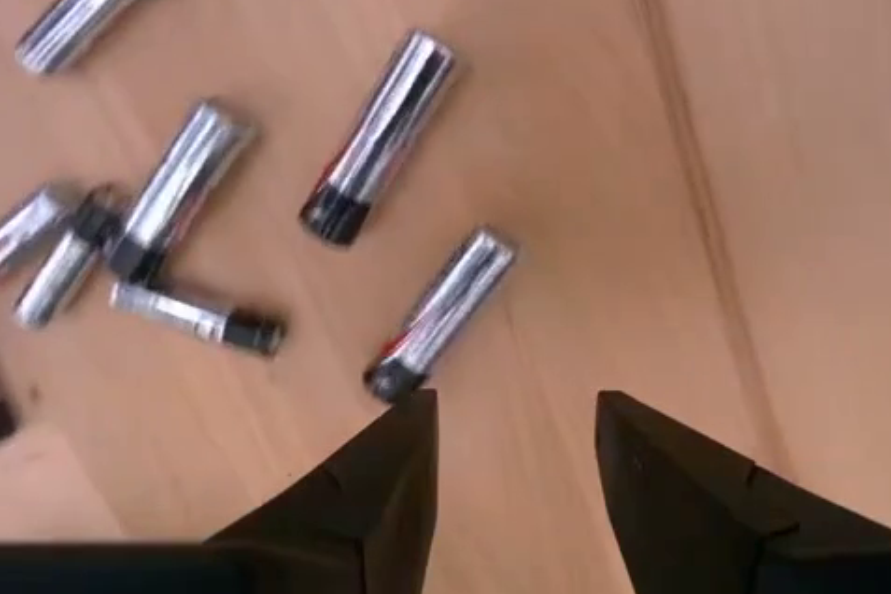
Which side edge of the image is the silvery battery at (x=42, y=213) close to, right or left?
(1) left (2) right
(1)

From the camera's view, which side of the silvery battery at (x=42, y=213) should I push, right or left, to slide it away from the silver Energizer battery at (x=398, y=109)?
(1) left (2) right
(2)

